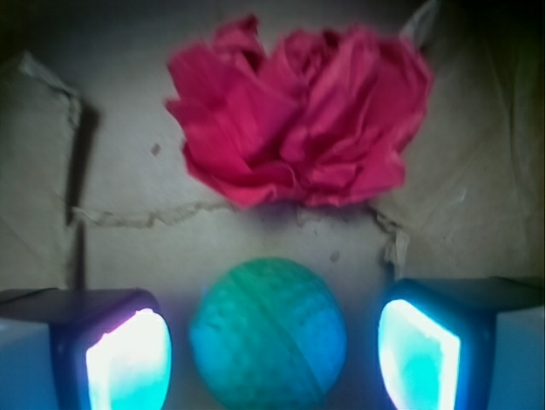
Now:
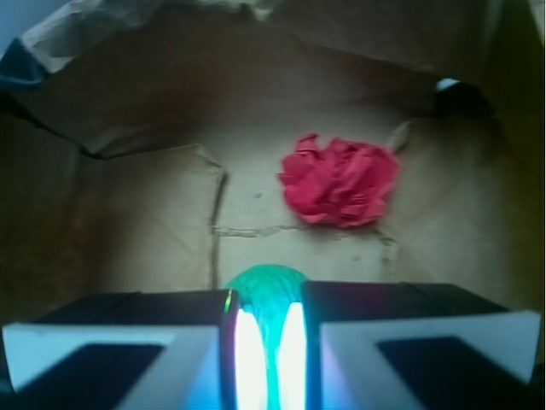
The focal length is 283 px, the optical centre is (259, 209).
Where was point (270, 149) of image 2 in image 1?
hidden
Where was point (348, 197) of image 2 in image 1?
[322, 149]
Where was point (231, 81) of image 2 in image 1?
out of view
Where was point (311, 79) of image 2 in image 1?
out of view
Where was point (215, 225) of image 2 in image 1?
[77, 208]
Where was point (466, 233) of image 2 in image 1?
[511, 209]
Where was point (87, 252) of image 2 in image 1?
out of view
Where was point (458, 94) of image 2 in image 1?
out of view
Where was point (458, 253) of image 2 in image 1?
[498, 242]
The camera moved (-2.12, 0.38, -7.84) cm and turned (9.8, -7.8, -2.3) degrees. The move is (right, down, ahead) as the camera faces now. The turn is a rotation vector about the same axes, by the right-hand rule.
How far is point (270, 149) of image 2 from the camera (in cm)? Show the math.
Match in image 1: hidden, so can't triangulate
Depth ≈ 18.6 cm
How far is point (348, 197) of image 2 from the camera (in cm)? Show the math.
Match in image 1: (322, 149)
Lens distortion: small
Corrected for the turn = (322, 149) rotated by (-9.8, 7.8, 2.3) degrees = (364, 200)
Shift in x = 364 - 348 = 16 px
Pixels from centre = 364 - 259 = 105 px
Depth = (focal length · move right - pixels from centre · move ahead) / shift = (283 · (-2.12) - 105 · (-7.84)) / 16 = (-599.96 - (-823.2)) / 16 = 223.24 / 16 = 14.0 cm
